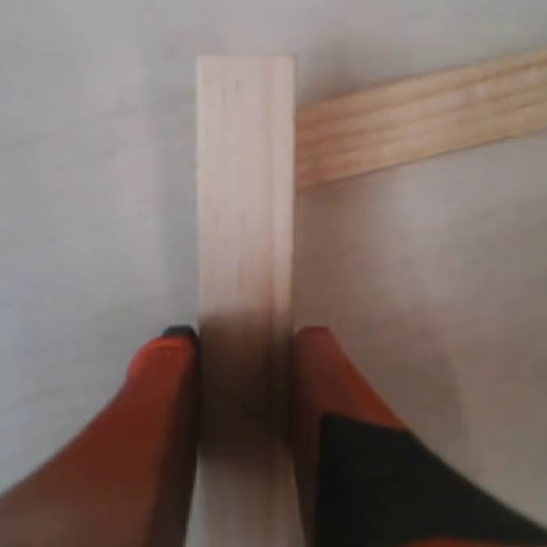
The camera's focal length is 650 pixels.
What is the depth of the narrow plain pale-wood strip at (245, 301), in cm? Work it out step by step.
Physical size ~ 1.5 cm
Edges: (200, 302), (289, 301)
Apparent size = sqrt((289 - 200)**2 + (302 - 301)**2) = 89 px
Distance from the camera = focal length * physical size / apparent size = 650 * 1.5 / 89 = 11.0 cm
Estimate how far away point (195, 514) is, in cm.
6.3
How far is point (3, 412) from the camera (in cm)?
13.5
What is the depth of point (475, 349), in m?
0.141
